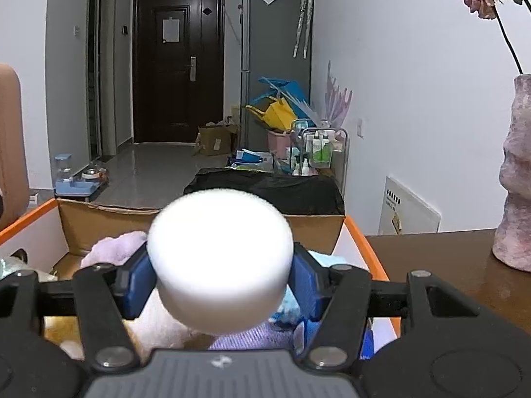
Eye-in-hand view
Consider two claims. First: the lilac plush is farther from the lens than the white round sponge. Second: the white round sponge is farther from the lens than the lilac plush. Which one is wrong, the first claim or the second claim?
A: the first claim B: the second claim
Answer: B
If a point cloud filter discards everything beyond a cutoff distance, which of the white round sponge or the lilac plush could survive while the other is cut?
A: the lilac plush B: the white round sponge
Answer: B
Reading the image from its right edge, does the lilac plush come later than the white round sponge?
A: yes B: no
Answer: A
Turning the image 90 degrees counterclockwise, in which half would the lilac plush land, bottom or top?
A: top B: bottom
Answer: B
